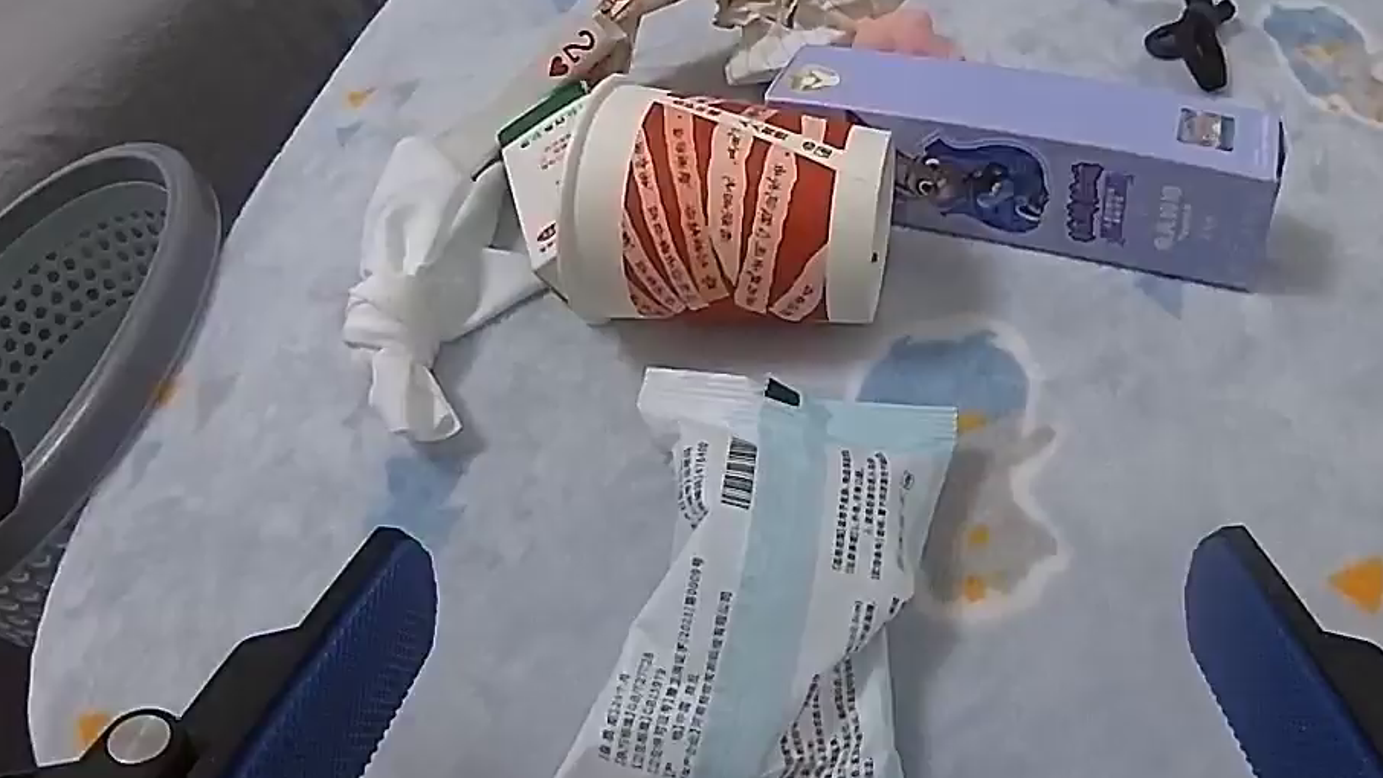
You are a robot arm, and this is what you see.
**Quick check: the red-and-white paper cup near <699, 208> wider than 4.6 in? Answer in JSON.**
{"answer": false}

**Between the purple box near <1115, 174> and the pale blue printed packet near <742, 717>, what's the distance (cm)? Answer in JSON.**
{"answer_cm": 17.0}

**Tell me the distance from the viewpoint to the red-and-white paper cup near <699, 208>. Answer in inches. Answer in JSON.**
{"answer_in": 9.2}

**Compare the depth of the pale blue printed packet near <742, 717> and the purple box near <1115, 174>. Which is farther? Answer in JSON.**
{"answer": "purple box"}

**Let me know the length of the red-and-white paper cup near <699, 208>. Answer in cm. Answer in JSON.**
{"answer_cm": 8.5}

